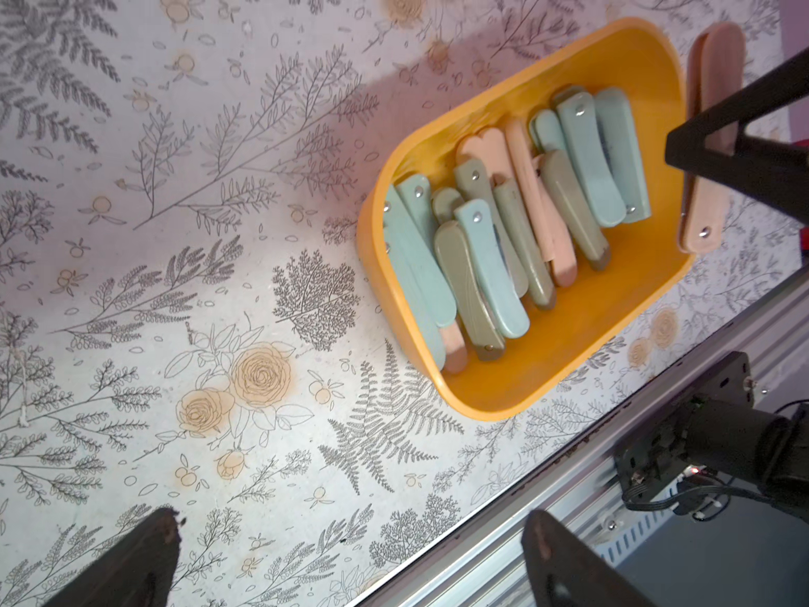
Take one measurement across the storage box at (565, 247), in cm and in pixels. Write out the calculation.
Real size ≈ 16.7 cm
Opposite edges: (478, 95), (615, 334)
Size in pixels = √((615 − 478)² + (334 − 95)²) = 275 px
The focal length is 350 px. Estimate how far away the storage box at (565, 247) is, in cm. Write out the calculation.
Depth = focal length × real size / size in pixels = 350 × 16.7 / 275 = 21.3 cm
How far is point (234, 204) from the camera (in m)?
0.213
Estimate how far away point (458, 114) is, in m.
0.180
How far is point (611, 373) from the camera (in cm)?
33.1
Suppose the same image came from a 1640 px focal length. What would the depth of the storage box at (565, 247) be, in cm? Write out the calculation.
Depth = focal length × real size / size in pixels = 1640 × 16.7 / 275 = 99.6 cm
